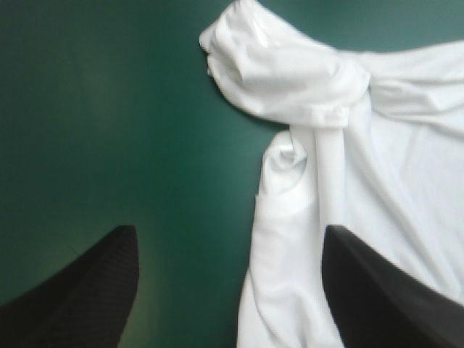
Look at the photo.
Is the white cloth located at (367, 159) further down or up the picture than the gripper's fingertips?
up
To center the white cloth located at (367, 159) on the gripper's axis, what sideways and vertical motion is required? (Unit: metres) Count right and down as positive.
(0.145, 0.064)
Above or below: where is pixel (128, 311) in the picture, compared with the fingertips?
below
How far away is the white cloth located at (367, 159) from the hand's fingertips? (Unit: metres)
0.292
